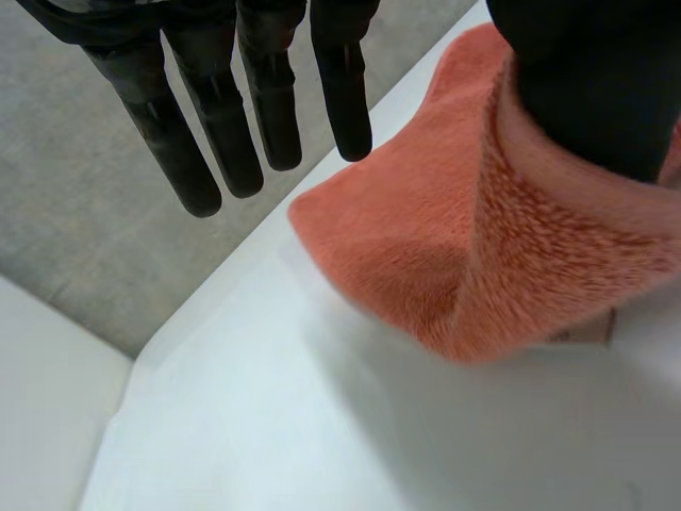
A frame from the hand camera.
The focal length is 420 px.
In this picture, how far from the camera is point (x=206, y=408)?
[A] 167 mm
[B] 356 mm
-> [B] 356 mm
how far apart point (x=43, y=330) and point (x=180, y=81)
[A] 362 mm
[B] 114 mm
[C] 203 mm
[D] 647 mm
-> [A] 362 mm
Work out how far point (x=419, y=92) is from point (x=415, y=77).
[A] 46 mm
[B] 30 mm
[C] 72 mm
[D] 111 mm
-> [C] 72 mm
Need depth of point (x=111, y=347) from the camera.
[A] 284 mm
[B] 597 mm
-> [B] 597 mm
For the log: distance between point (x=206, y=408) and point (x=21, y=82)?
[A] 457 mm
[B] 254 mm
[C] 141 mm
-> [A] 457 mm
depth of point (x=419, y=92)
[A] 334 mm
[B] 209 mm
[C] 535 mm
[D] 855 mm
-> [C] 535 mm
